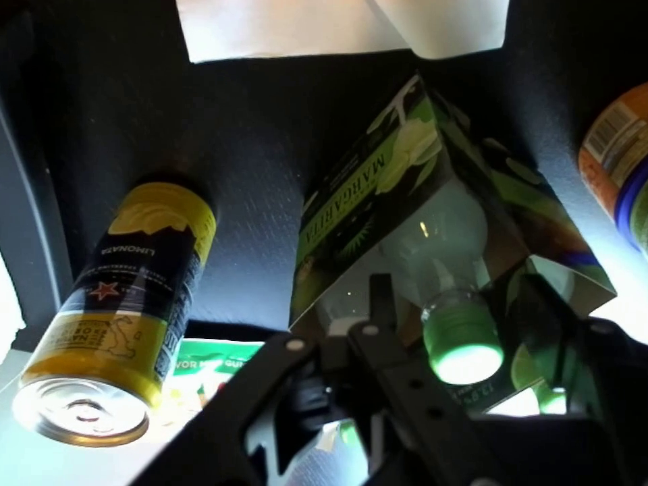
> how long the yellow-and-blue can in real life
Around 6 in.
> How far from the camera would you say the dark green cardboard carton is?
Around 9 in.
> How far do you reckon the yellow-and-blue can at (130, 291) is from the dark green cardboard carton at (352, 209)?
Around 4 in.
